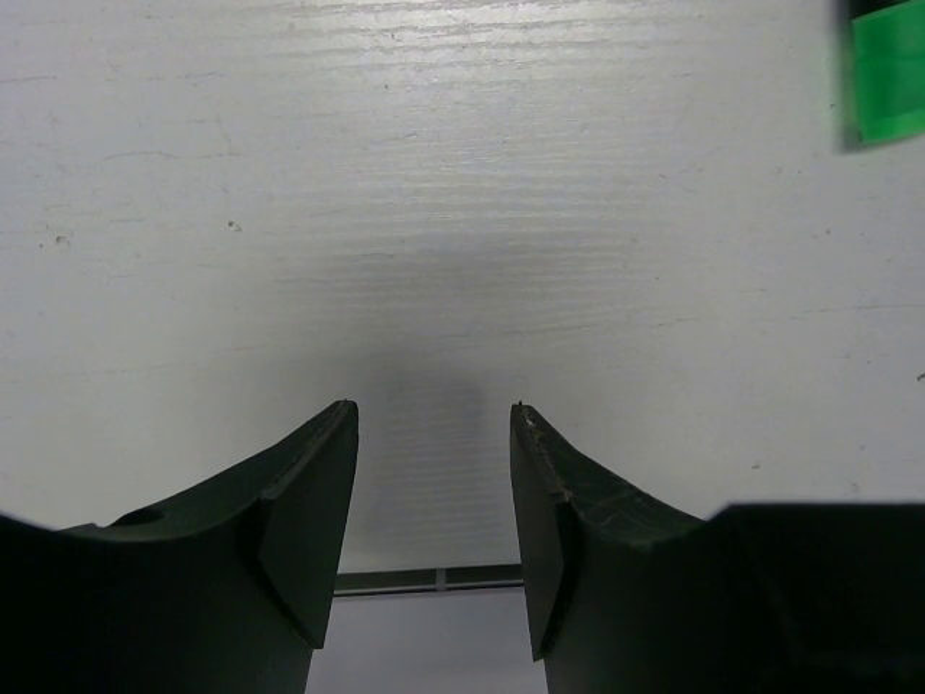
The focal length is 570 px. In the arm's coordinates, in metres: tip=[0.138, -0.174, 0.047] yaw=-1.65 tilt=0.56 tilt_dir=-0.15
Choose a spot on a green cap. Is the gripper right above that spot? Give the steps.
Green cap: at (891, 32)
Spot straight below the gripper: (431, 365)
Gap right in the picture ≈ 0.117 m
Gap up in the picture ≈ 0.095 m
Picture right, in the arm's axes = (cos(yaw), sin(yaw)) = (cos(-1.65), sin(-1.65)) = (-0.079, -0.997)
Picture up, in the arm's axes = (-sin(yaw), cos(yaw)) = (0.997, -0.079)
Move = gap right × picture right + gap up × picture up = 0.117 × (-0.079, -0.997) + 0.095 × (0.997, -0.079) = (0.085, -0.124) m
Goal = tip + move = (0.138, -0.174) + (0.085, -0.124) = (0.223, -0.298) m
Distance to move = √(0.085² + (-0.124)²) = 0.150 m
Lined up (within 0.02 m)? 0.150 ≥ 0.02, so no
